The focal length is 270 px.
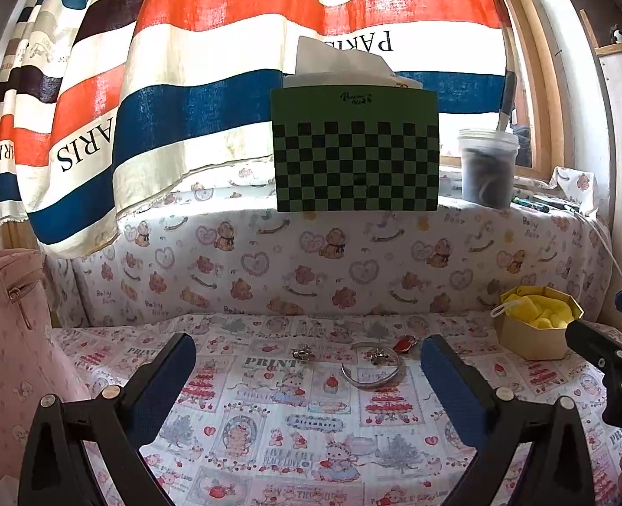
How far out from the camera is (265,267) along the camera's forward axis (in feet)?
1.057

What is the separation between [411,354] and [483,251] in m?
0.165

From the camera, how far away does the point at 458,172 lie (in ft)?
1.211

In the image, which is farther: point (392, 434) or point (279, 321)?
point (279, 321)

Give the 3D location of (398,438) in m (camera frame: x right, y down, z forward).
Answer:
(0.066, 0.138, 0.157)

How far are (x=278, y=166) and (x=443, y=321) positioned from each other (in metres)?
0.270

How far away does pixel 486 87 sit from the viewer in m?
0.254

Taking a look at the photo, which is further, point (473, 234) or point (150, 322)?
point (150, 322)

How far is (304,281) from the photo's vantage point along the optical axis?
0.324 m

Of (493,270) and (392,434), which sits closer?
(392,434)

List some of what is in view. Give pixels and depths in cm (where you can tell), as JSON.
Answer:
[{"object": "green checkered tissue box", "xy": [356, 159], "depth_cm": 25.2}, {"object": "silver bangle", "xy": [370, 374]}, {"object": "table", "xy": [264, 455], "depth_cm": 14.7}, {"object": "plastic tub", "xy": [487, 168], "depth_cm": 27.9}, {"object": "pink bag", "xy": [0, 337]}, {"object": "striped curtain", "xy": [221, 55], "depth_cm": 23.3}]

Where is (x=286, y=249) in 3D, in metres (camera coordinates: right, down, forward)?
(-0.029, -0.004, 0.312)

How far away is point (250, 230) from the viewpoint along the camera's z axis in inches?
12.16

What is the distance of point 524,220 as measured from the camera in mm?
269

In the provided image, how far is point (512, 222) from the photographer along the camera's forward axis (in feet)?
0.894

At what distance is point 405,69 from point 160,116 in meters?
0.317

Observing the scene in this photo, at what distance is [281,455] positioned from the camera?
147mm

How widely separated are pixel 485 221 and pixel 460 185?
0.109 meters
